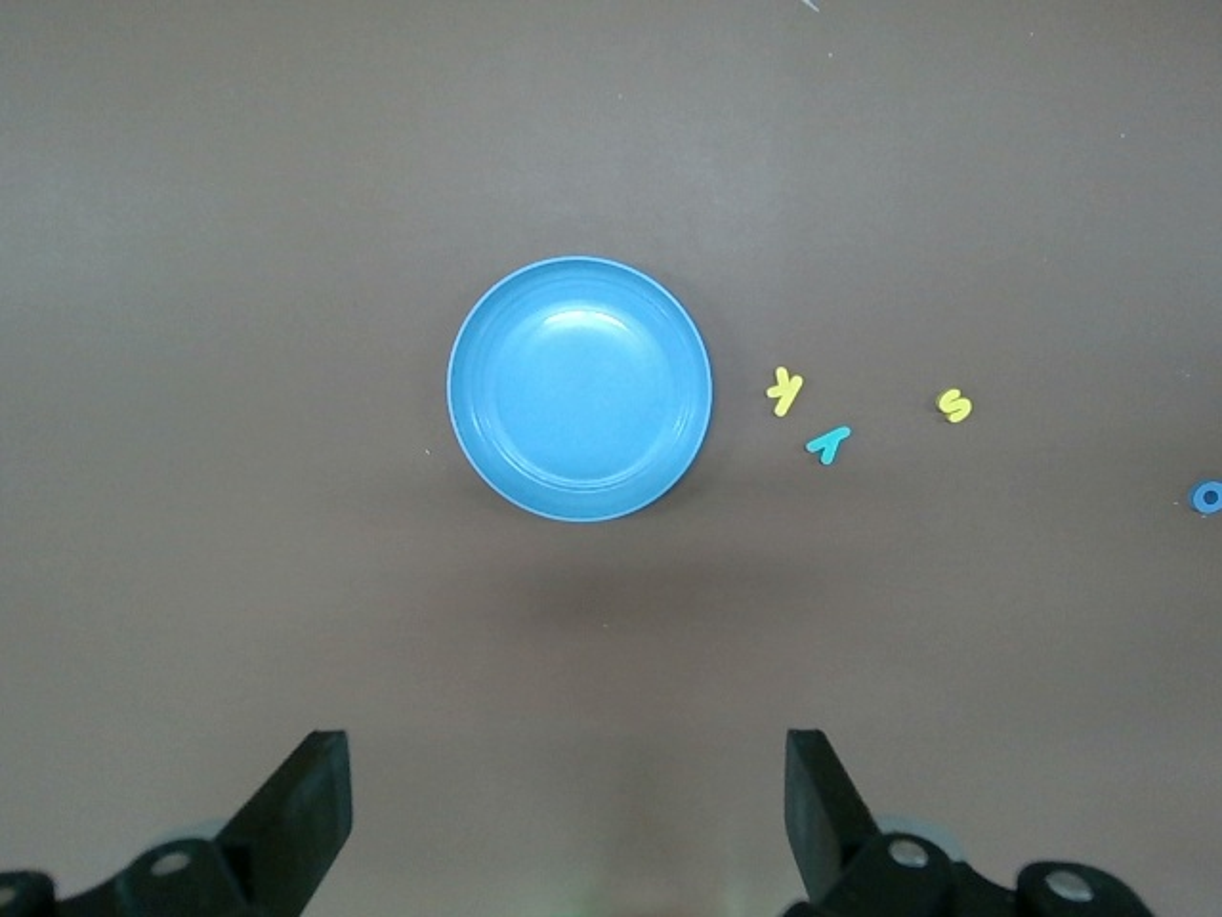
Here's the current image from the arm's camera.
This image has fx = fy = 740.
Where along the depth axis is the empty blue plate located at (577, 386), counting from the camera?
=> Roughly 22 in from the viewpoint.
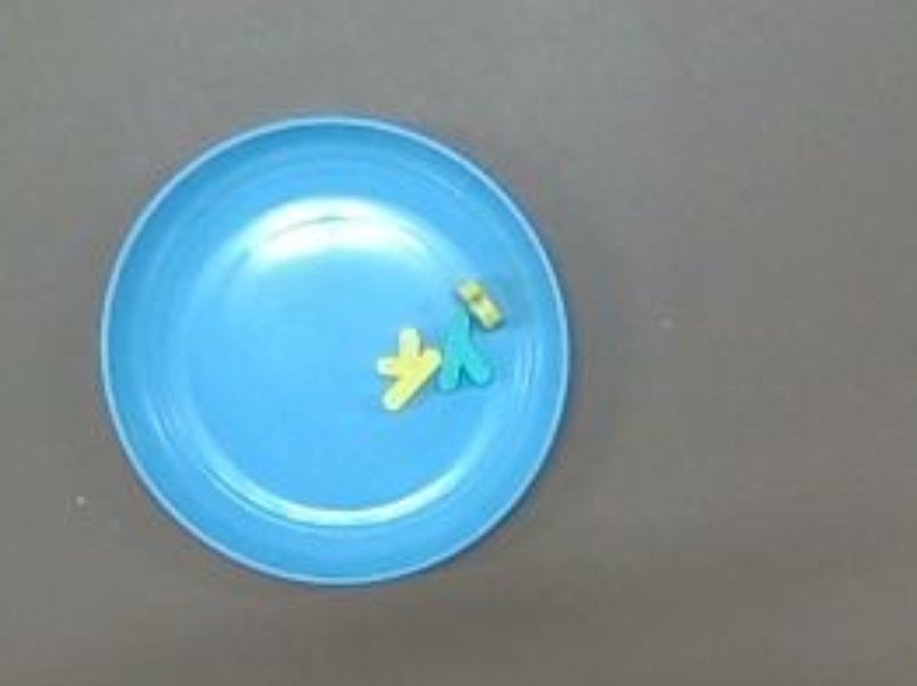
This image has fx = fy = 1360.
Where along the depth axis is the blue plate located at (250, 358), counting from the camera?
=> Roughly 23 in from the viewpoint.
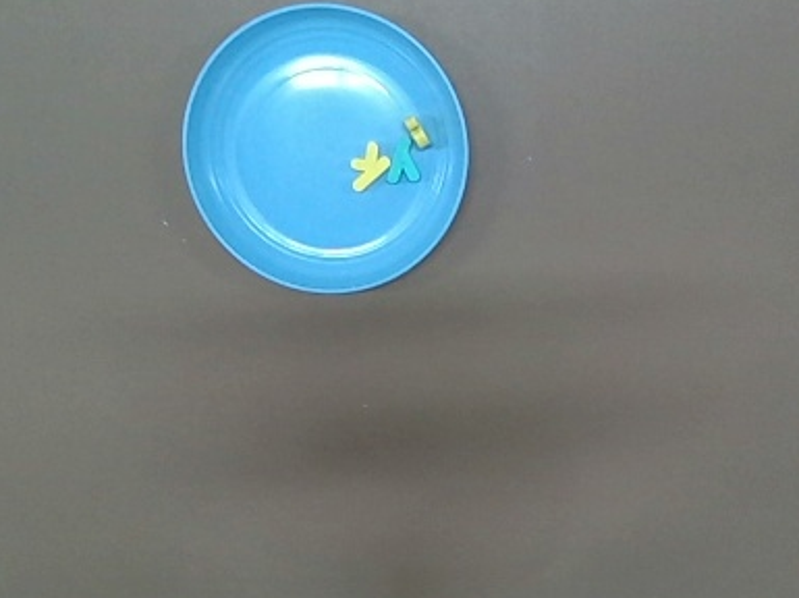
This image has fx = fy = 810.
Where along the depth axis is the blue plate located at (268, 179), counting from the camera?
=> Roughly 23 in from the viewpoint.
